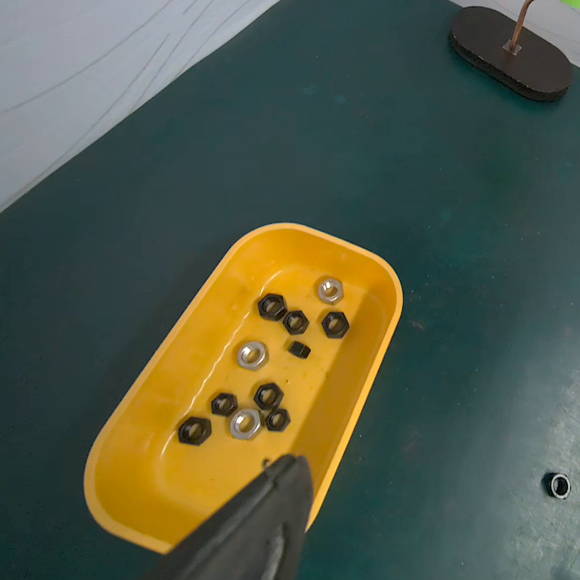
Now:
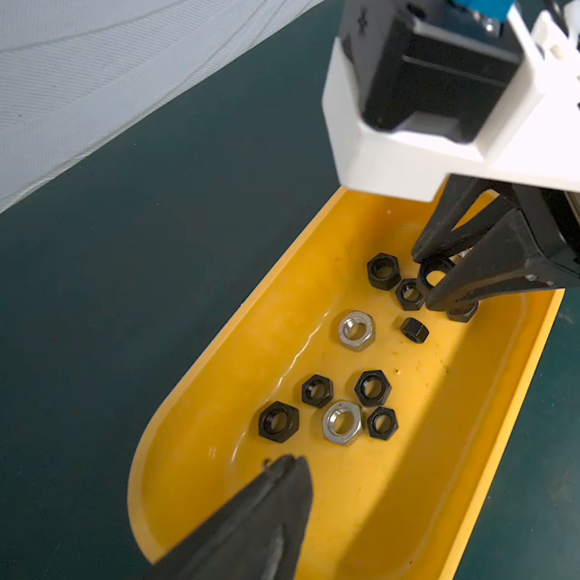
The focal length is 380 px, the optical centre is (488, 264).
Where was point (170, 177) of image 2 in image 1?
[70, 243]
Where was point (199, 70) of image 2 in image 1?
[84, 139]
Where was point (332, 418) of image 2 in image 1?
[238, 422]
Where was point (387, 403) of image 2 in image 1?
[280, 405]
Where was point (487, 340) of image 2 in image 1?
[356, 348]
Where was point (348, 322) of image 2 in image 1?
[245, 349]
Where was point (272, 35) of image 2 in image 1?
[153, 98]
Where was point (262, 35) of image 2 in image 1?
[143, 99]
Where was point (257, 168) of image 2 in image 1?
[153, 227]
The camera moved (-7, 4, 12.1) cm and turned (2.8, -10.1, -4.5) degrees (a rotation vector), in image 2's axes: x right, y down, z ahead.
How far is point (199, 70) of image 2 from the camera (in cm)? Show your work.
Same point in image 1: (84, 139)
Lens distortion: small, but non-square pixels can throw off triangulation
Depth: about 36.8 cm
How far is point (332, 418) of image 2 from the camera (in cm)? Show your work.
Same point in image 1: (238, 422)
Lens distortion: small, but non-square pixels can throw off triangulation
Depth: about 24.4 cm
